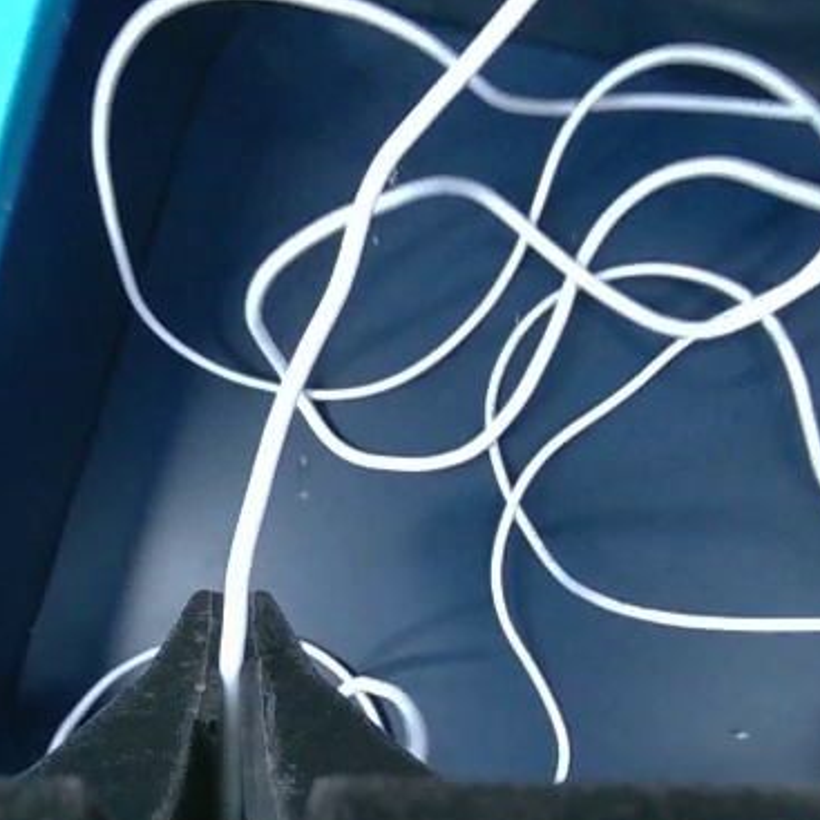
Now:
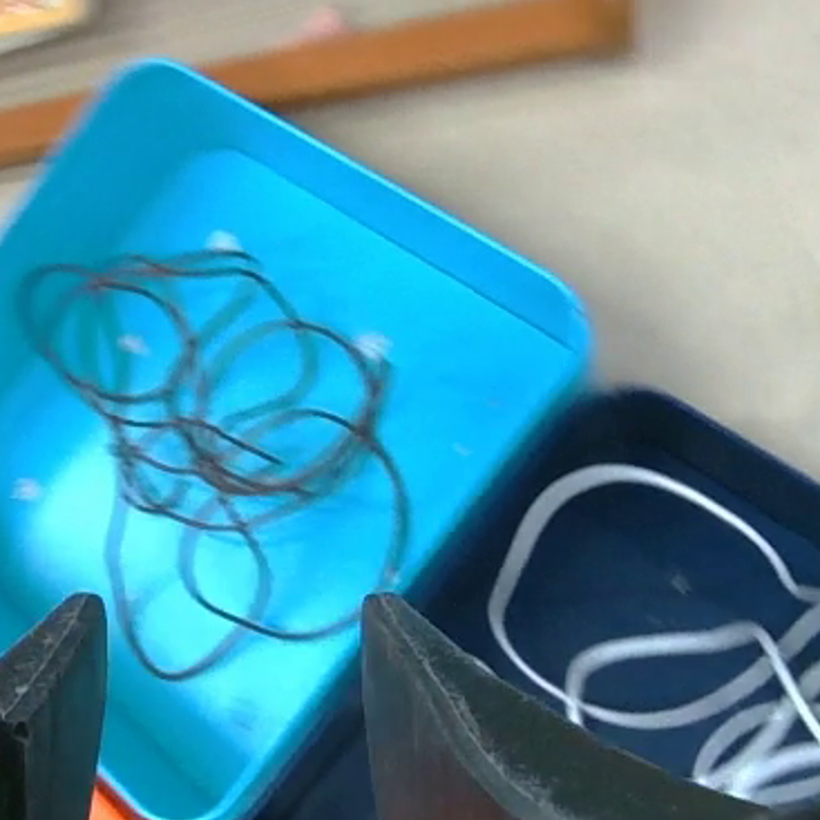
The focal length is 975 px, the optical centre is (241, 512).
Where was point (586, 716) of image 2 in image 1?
[318, 398]
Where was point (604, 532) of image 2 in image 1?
[268, 143]
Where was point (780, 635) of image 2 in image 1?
[518, 190]
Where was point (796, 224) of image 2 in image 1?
out of view
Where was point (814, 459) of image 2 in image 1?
out of view
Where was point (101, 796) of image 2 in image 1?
out of view
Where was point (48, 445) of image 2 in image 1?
out of view
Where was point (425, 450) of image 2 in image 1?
hidden
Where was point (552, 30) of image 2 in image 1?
out of view
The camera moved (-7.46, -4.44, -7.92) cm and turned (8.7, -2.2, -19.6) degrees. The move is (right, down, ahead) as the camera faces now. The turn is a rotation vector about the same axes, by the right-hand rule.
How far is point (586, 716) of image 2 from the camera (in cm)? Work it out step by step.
In image 1: (318, 398)
Lens distortion: small
With the camera's turn undone = (318, 398) rotated by (-8.7, 2.2, 19.6) degrees = (364, 582)
Shift in x = 364 - 586 = -222 px
Pixels from centre = 364 - 241 = 123 px
Depth = (focal length × move right - pixels from centre × move ahead) / shift = (975 × (-7.46) - 123 × (-7.92)) / (-222) = (-7273.5 - (-974.16)) / (-222) = -6299.34 / (-222) = 28.4 cm
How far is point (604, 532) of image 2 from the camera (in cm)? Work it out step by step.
In image 1: (268, 143)
Lens distortion: small
With the camera's turn undone = (268, 143) rotated by (-8.7, 2.2, 19.6) degrees = (396, 335)
Shift in x = 396 - 604 = -208 px
Pixels from centre = 396 - 241 = 155 px
Depth = (focal length × move right - pixels from centre × move ahead) / shift = (975 × (-7.46) - 155 × (-7.92)) / (-208) = (-7273.5 - (-1227.6)) / (-208) = -6045.9 / (-208) = 29.1 cm
